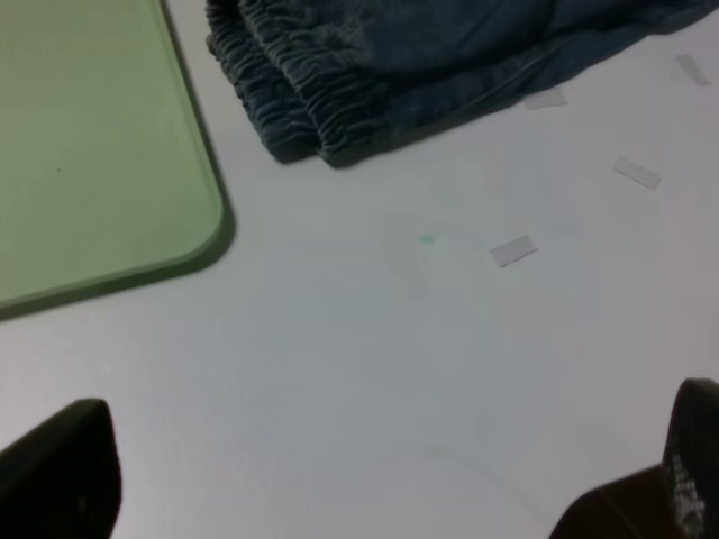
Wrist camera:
From the viewpoint of this photo, point x=590, y=405 is 367 mm away.
From the viewpoint of this photo, point x=529, y=167 is 442 mm away.
From the viewpoint of this photo, point x=230, y=131 is 437 mm away.
From the viewpoint of this photo, point x=112, y=34 is 464 mm away.
From the viewpoint of this photo, point x=165, y=90 is 445 mm away.
From the viewpoint of this photo, point x=402, y=74 is 445 mm away.
The z-distance from the camera to point x=519, y=478 is 345 mm.
The Euclidean distance from point x=402, y=74 to point x=590, y=405 measures 234 mm.
